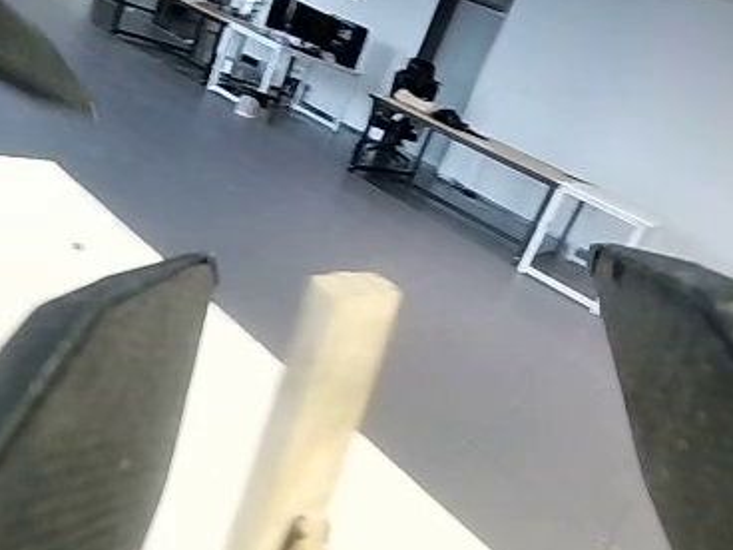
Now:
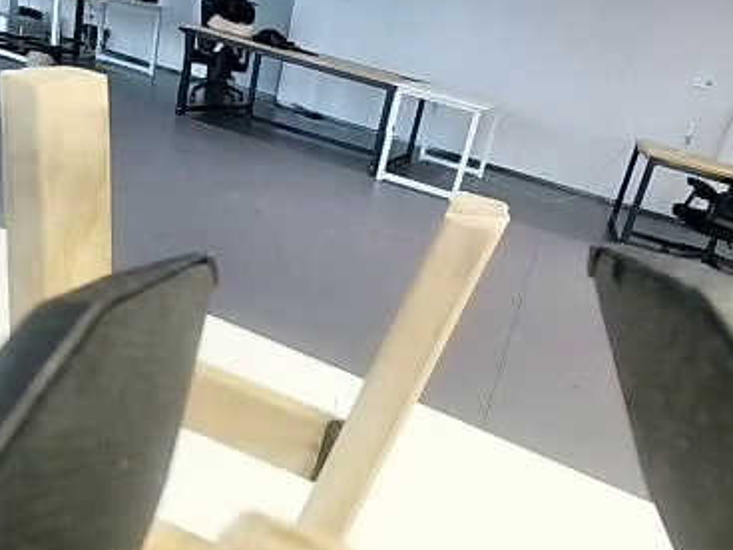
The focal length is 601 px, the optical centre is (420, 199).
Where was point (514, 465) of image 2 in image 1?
out of view
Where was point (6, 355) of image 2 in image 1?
on the gripper
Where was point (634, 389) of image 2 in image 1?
on the gripper
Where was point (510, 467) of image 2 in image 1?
out of view
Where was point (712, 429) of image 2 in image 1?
on the gripper
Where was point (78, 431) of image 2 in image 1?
on the gripper
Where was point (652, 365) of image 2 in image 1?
on the gripper
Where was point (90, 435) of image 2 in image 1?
on the gripper
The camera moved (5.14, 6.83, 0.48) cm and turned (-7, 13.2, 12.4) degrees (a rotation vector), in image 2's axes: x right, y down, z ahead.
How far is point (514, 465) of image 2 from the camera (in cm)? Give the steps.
Same point in image 1: out of view, so can't triangulate
Depth by eye ~ 40.9 cm
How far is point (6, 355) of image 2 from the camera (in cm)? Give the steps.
Same point in image 1: it moves with the camera, so can't triangulate
Depth by eye ~ 6.4 cm
